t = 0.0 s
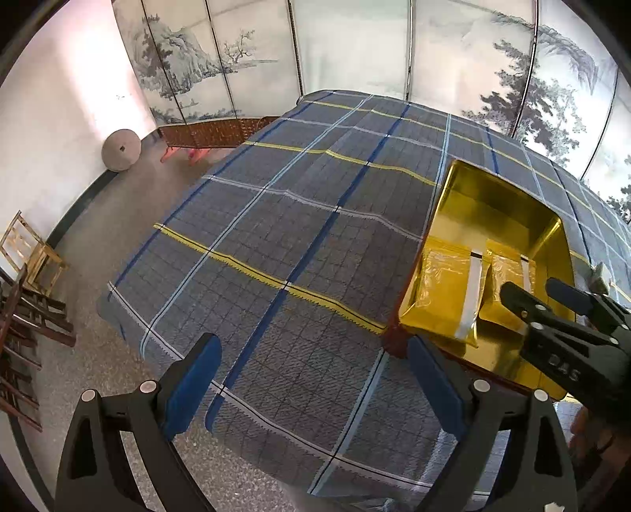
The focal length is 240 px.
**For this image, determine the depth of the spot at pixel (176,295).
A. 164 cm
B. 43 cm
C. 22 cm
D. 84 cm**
C.

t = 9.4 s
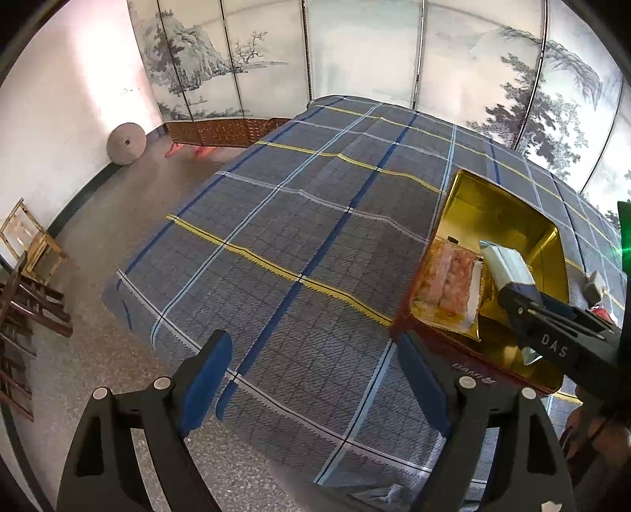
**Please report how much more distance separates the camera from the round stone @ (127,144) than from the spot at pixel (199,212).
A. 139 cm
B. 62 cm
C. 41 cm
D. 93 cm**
A.

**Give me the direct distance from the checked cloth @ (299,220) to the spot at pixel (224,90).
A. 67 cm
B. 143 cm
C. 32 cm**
B.

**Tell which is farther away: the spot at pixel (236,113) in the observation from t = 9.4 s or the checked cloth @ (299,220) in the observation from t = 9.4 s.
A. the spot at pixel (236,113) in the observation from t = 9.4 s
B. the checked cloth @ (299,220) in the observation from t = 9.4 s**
A.

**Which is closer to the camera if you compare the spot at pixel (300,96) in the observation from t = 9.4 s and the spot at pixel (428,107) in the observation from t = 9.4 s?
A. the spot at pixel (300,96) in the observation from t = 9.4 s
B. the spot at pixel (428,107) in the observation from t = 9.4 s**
B.

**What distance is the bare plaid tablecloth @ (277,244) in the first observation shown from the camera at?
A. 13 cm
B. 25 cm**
B.

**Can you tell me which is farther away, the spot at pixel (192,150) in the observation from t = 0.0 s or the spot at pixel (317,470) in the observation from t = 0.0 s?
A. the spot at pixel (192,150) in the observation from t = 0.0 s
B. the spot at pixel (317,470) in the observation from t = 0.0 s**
A.

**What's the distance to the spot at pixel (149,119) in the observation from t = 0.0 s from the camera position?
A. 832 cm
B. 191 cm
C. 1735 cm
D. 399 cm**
B.

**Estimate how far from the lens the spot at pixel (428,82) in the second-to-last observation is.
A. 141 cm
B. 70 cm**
B.

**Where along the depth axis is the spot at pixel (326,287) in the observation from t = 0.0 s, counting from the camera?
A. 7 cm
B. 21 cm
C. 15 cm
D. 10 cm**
B.

